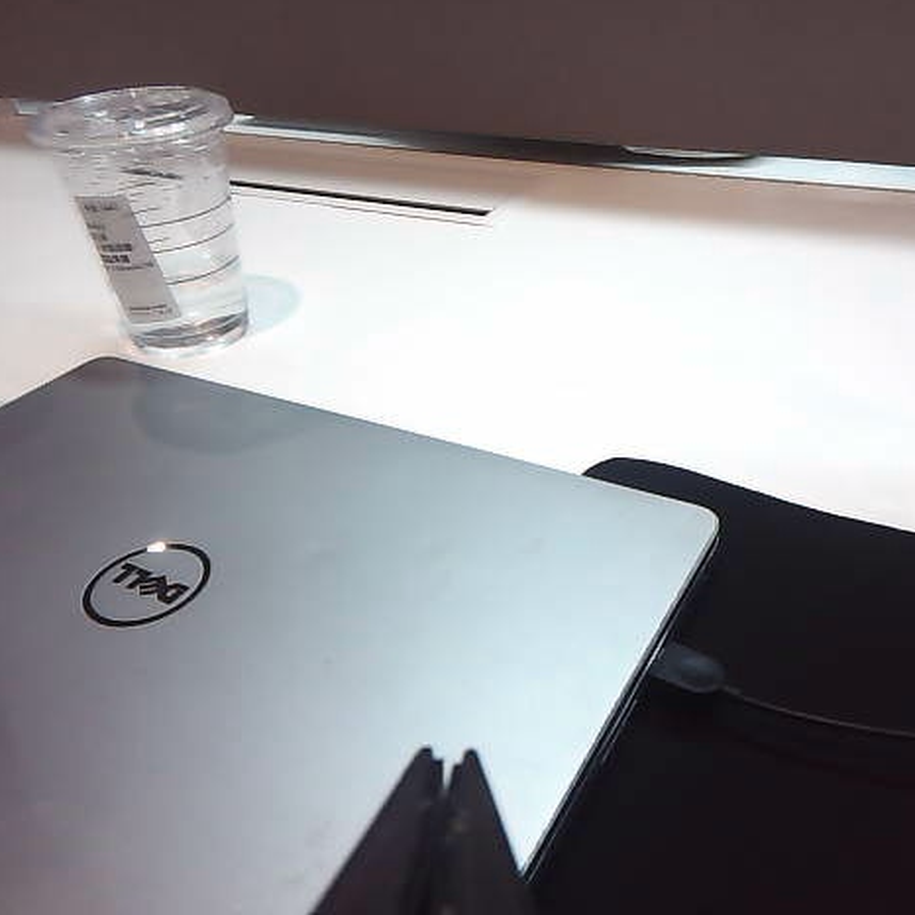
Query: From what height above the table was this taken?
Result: The camera is at 22.1 centimeters.
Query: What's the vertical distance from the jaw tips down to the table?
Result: The drop is 13.7 centimeters.
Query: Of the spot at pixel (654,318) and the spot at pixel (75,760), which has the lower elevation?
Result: It's the spot at pixel (654,318).
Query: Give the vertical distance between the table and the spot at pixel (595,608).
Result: It's 2.5 centimeters up.
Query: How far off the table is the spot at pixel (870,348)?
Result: Its height is 0.0 centimeters.
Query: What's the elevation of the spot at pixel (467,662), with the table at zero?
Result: Its height is 2.5 centimeters.
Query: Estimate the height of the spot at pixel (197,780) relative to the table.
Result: It's 2.4 centimeters up.
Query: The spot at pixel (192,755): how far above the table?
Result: Its height is 2.4 centimeters.
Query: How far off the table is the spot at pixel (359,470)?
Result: Its height is 2.4 centimeters.
